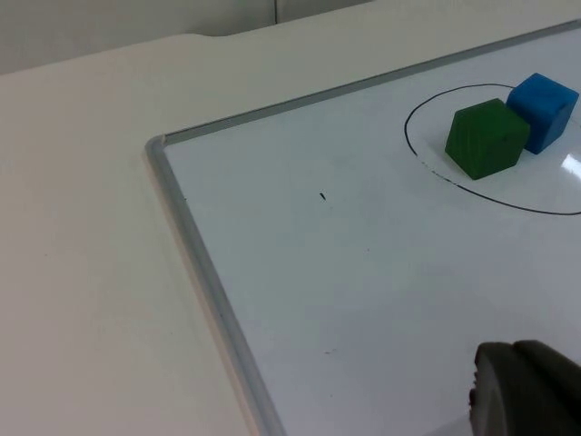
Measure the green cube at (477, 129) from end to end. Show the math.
Actual span ~ 7.7 cm
Edge pixels: (459, 111), (513, 164)
Span in pixels = sqrt((513 - 459)**2 + (164 - 111)**2) = 76 px
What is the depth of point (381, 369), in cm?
40.7
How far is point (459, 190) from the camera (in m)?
0.53
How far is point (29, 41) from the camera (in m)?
0.66
